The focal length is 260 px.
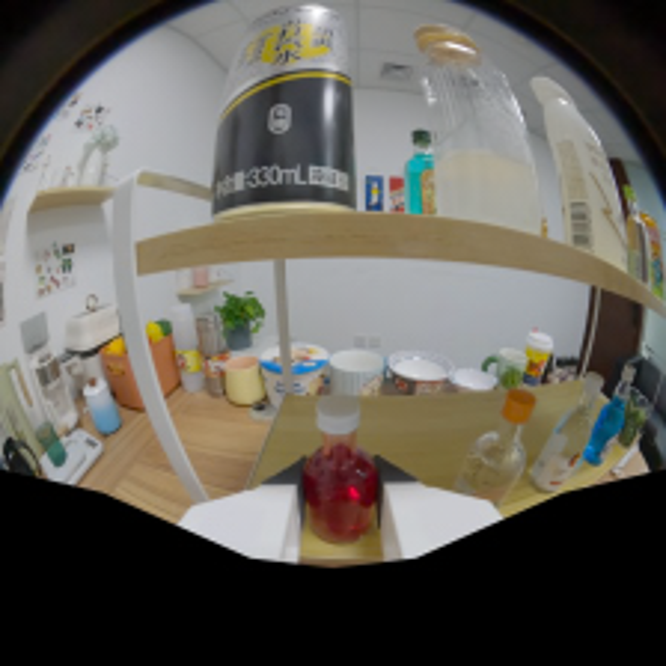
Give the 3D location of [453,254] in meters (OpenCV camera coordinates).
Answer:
(0.030, -0.020, 0.057)

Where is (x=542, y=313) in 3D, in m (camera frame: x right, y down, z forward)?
(1.941, -0.197, 1.812)

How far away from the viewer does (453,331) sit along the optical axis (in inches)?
75.65

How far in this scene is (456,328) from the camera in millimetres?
1912

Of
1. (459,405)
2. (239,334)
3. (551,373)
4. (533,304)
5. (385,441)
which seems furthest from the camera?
(533,304)

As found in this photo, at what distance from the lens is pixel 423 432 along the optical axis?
0.735 feet

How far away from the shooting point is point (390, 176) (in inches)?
61.76

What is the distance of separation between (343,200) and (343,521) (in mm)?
133

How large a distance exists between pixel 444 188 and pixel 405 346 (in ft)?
6.48

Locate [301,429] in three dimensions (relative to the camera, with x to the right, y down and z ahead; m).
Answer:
(-0.030, 0.090, 0.235)

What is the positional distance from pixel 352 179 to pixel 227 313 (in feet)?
4.17

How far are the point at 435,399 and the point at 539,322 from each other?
2.39 m

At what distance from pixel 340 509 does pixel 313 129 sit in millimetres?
145

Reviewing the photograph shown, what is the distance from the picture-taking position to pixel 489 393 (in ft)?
0.91

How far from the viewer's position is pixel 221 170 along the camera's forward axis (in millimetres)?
66

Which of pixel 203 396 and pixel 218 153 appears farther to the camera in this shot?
pixel 203 396

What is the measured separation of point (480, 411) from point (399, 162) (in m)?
1.93

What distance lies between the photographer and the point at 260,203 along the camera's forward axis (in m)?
0.07

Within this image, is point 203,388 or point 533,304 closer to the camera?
point 203,388

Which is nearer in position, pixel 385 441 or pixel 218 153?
pixel 218 153

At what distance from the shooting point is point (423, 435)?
0.722 feet

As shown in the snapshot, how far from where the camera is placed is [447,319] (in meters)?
1.90

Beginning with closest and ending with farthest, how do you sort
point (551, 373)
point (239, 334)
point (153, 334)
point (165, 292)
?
point (153, 334) < point (551, 373) < point (165, 292) < point (239, 334)
